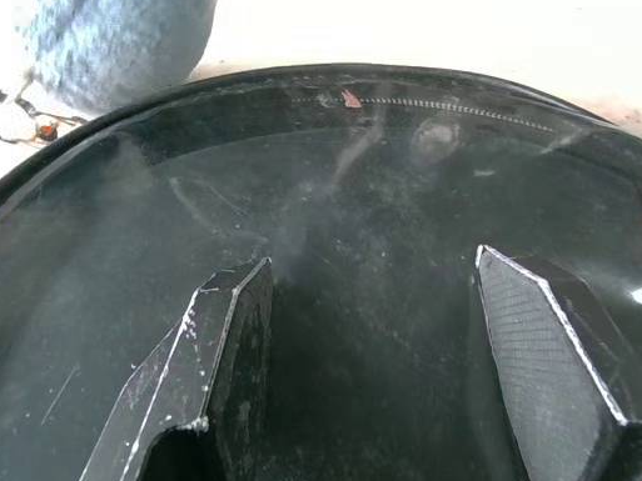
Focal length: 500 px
- Give me the range from the camera to pixel (304, 459). I need it in metres. Format: JSON
- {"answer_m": 0.081}
- In this picture, how far from the camera is pixel (632, 346)? I need it in metres. Format: JSON
- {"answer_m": 0.059}
- Let me know the depth of pixel (309, 242). I need it in metres. Format: JSON
- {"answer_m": 0.106}
- Pixel (73, 252) closer than 0.062 m to the lens? Format: JSON
- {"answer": false}
